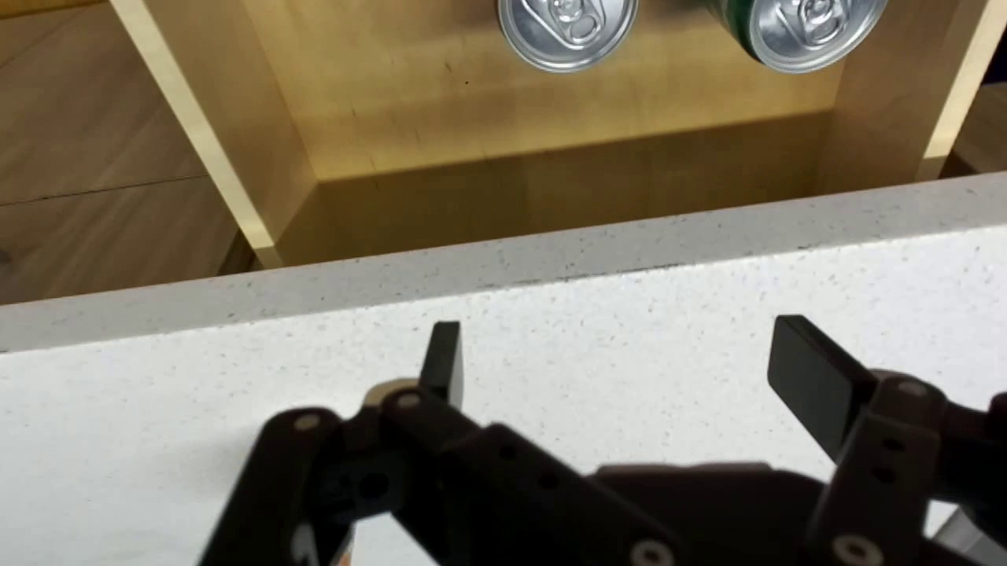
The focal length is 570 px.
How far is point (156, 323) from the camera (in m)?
0.269
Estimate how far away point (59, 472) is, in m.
0.340
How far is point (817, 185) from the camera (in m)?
0.402
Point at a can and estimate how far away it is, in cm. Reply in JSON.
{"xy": [564, 34], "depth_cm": 22.8}
